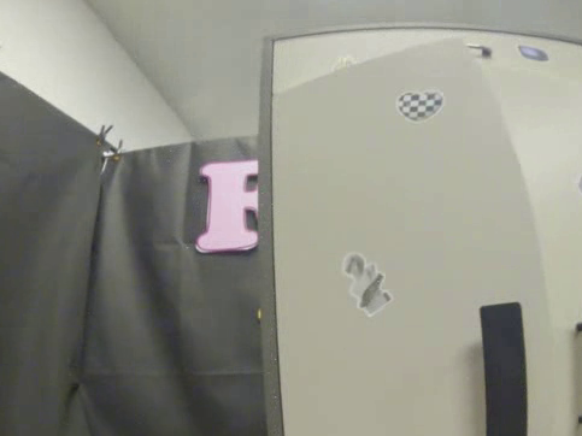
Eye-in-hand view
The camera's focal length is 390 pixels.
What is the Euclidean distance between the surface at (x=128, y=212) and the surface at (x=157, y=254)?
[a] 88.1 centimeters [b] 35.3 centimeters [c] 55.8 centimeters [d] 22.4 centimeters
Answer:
d
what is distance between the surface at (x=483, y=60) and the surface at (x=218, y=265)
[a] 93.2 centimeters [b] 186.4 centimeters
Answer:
a
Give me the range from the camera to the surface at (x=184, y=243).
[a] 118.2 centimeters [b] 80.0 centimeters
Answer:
a
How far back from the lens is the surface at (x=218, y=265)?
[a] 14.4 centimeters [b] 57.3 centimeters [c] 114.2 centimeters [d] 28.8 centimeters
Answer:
c
